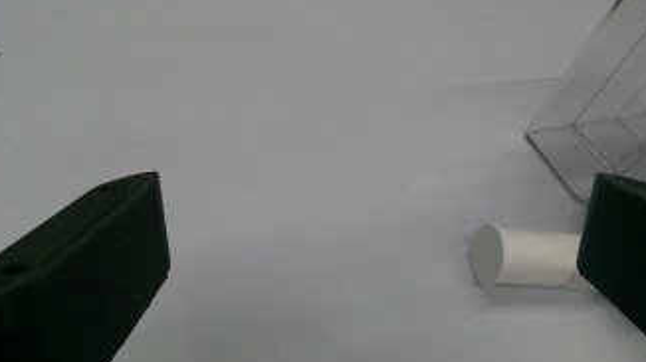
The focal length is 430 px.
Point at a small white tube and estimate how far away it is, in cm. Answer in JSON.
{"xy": [518, 258], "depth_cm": 17.6}
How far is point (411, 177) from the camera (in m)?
0.23
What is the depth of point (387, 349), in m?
0.16
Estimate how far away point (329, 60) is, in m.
0.28
